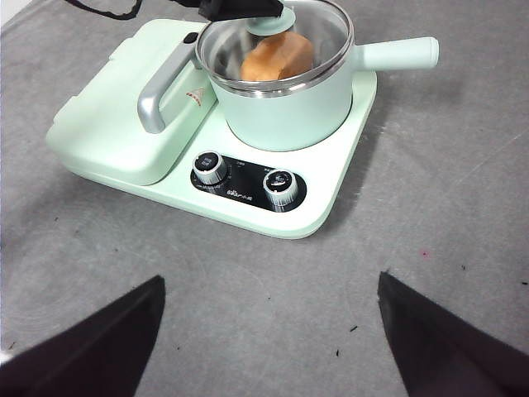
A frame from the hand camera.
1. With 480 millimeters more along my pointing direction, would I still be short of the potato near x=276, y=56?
No.
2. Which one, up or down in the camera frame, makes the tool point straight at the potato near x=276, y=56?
up
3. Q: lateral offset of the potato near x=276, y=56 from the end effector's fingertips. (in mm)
right: 5
